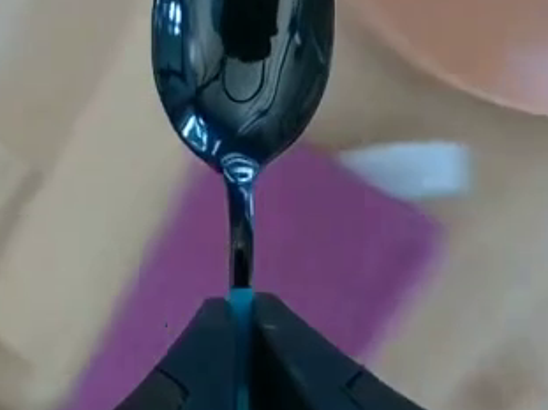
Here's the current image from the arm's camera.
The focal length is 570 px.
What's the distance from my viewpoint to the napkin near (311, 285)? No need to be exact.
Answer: The napkin near (311, 285) sits about 27 centimeters away.
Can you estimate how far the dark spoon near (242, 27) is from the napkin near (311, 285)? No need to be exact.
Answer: Roughly 19 centimeters in a straight line.
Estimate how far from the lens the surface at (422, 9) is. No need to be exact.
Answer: 27 centimeters, roughly.
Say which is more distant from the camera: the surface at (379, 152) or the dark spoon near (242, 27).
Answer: the surface at (379, 152)
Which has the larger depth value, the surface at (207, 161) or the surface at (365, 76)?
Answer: The more distant is the surface at (365, 76).
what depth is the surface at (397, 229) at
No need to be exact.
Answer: The depth is 27 centimeters.
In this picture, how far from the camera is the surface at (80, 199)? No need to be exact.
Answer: The depth is 29 centimeters.
